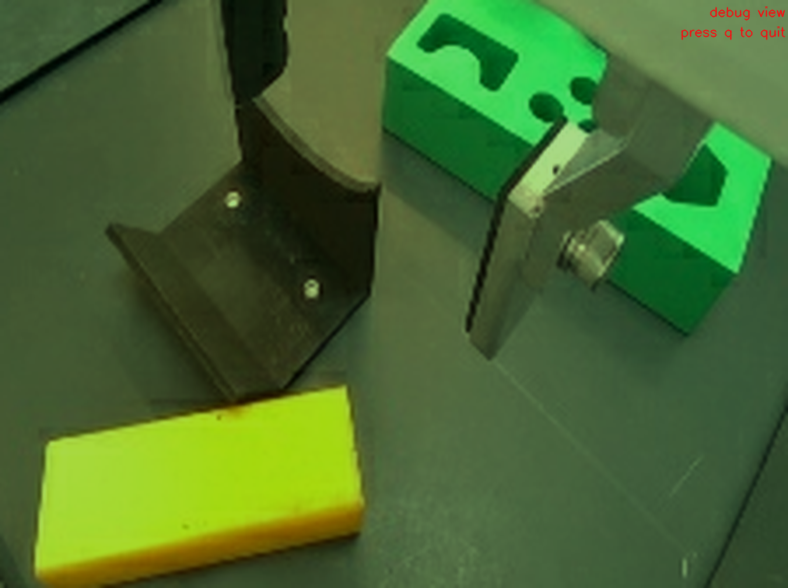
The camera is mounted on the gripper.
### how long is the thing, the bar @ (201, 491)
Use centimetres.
15.0 cm

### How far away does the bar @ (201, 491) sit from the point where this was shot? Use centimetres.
25.7 cm

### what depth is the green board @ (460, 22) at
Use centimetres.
38.8 cm

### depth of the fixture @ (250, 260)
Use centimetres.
34.6 cm

